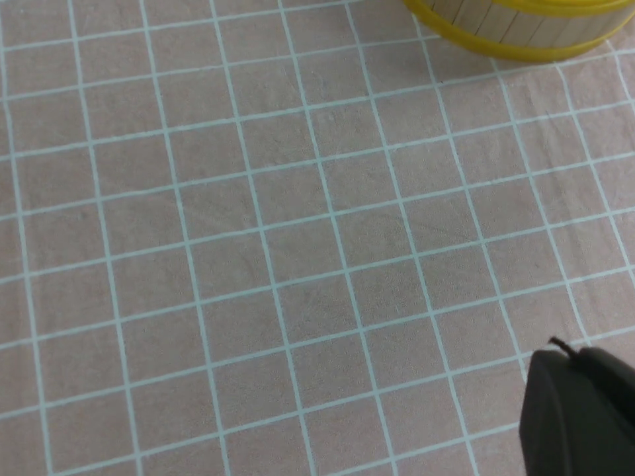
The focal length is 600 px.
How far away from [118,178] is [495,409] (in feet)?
0.94

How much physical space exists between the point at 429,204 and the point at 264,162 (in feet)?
0.39

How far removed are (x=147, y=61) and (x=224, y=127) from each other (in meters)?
0.07

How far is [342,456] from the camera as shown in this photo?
35.9 centimetres

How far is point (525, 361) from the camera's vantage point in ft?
1.27

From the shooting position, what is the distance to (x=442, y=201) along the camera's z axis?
41.5cm

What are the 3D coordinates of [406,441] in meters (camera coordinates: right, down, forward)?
(0.055, 0.126, 0.365)

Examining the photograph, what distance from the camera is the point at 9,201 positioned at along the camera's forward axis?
387 millimetres

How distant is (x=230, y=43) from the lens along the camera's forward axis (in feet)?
1.42

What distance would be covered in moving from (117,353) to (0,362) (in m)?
0.07

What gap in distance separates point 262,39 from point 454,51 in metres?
0.14

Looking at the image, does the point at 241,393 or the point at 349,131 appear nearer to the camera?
the point at 241,393

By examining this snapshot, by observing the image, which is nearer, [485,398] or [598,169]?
[485,398]

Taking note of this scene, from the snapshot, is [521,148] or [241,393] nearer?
[241,393]

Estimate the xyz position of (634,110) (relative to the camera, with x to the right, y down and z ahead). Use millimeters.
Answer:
(242, -97, 452)

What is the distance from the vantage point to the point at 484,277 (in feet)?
1.32

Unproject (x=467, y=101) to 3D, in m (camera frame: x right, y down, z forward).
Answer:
(0.111, -0.101, 0.439)

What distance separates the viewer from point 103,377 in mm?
361

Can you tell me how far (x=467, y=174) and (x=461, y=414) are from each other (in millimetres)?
165

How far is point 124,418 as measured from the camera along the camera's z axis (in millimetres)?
355

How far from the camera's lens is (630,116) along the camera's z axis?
0.45m
